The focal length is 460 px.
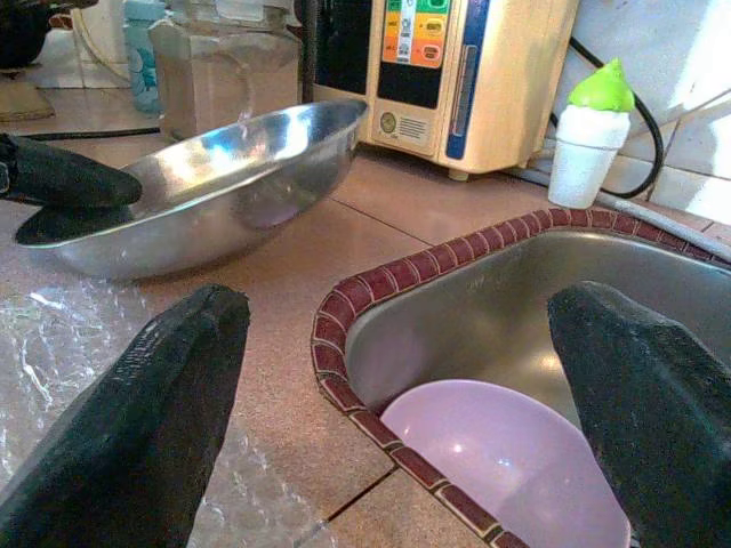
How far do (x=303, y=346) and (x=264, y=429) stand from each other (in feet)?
0.157

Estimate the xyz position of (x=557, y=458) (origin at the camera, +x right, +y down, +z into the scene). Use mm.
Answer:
(121, 120, 286)

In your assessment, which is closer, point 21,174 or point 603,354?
point 603,354

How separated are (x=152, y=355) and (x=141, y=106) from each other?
0.636 metres

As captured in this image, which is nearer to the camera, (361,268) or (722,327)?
(361,268)

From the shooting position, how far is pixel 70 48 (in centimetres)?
73.3

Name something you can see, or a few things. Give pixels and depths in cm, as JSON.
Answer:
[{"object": "lilac plate", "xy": [514, 469], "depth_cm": 29.0}]

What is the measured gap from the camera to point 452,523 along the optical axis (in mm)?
127

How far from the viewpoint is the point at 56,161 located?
0.232 m

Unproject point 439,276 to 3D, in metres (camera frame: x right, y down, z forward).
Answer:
(0.046, 0.006, 0.287)

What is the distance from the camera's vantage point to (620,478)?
0.253 feet

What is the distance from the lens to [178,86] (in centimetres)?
41.1

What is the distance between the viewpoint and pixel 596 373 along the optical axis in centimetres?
8.3

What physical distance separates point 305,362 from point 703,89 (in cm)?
41.8

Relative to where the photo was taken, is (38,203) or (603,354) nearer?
(603,354)

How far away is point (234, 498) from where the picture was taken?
0.125m

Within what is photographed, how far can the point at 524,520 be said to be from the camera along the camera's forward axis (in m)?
0.281
